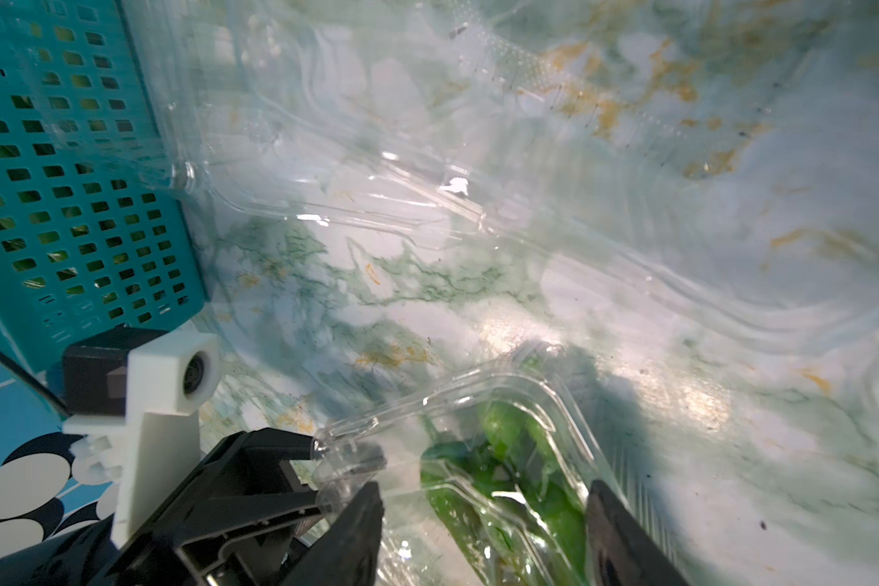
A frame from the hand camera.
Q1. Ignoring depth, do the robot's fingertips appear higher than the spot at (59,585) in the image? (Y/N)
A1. Y.

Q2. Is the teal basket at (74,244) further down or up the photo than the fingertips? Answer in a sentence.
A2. In the photo, the teal basket at (74,244) appears further up.

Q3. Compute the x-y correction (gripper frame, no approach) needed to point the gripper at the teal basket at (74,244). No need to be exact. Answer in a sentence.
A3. The end effector points straight at the teal basket at (74,244) after shifting 239mm to the left and 25mm up.

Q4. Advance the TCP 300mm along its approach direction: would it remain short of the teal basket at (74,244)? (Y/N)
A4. N

